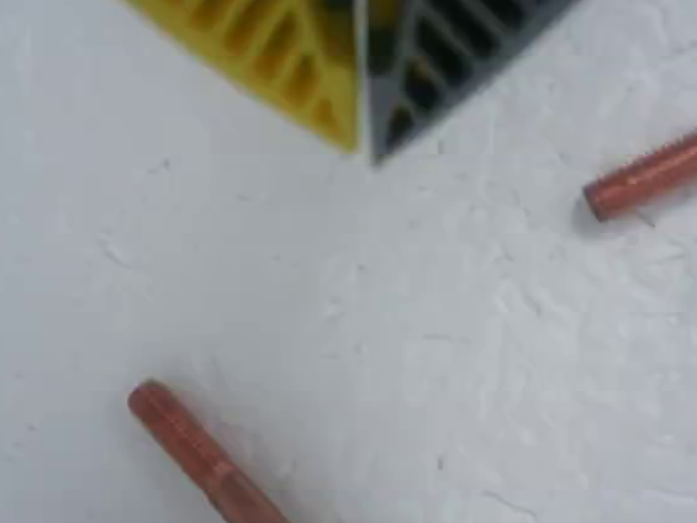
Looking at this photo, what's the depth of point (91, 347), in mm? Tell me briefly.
The camera is separated from point (91, 347) by 219 mm.
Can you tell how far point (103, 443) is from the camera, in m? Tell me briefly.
Relative to the camera, point (103, 443) sits at a depth of 0.220 m.
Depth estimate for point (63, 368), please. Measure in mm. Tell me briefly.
Measured from the camera, point (63, 368) is 217 mm away.
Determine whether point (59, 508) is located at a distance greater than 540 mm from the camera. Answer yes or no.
no
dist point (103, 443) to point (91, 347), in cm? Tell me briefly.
Going straight from point (103, 443) to point (91, 347) covers 3.8 cm.
